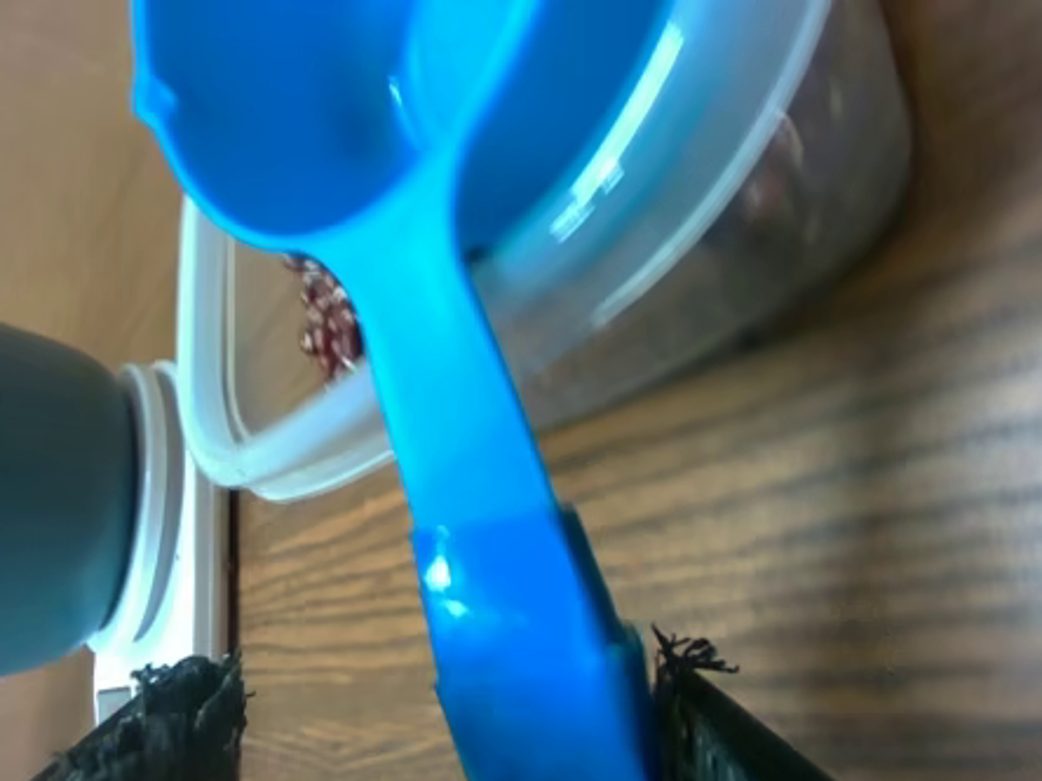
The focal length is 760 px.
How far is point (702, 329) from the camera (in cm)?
13.7
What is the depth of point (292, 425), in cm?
13.5
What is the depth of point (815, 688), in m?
0.128
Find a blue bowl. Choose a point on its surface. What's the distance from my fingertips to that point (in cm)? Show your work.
Where the fingertips would meet: at (447, 697), depth ≈ 9.5 cm
Blue bowl: at (41, 460), depth ≈ 29.1 cm
Forward = object depth - fingertip depth = 29.1 - 9.5 = 19.6 cm
Right of the fingertips ≈ -15.7 cm
Down from the fingertips ≈ -1.8 cm
Straight-line distance = √(forward² + right² + down²) = √(19.6² + (-15.7)² + (-1.8)²) = 25.2 cm
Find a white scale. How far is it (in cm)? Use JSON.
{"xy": [165, 625], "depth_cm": 32.5}
